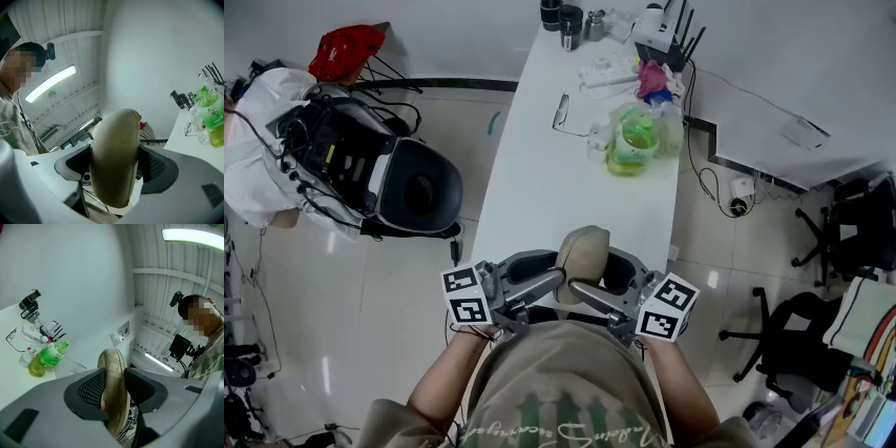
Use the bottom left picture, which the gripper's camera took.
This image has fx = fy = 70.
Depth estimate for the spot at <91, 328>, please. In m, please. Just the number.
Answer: 1.19
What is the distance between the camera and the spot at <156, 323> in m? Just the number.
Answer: 1.84
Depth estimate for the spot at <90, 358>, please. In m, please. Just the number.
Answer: 1.33
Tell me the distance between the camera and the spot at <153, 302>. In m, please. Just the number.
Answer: 1.51
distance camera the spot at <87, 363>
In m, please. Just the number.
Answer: 1.35
